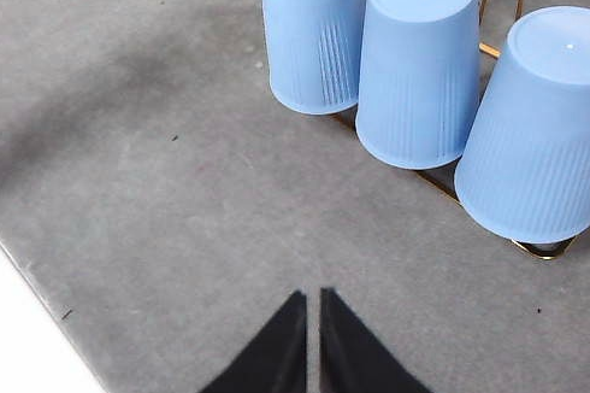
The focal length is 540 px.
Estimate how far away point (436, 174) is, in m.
0.39
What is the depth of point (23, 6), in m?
0.59
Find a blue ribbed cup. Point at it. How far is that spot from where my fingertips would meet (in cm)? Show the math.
Where the fingertips would meet: at (314, 308), depth ≈ 12.3 cm
Blue ribbed cup: at (535, 164), depth ≈ 24.8 cm
Forward = object depth - fingertip depth = 24.8 - 12.3 = 12.5 cm
Right of the fingertips ≈ 10.1 cm
Down from the fingertips ≈ -3.6 cm
Straight-line distance = √(forward² + right² + down²) = √(12.5² + 10.1² + (-3.6)²) = 16.5 cm
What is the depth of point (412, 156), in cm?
31.9
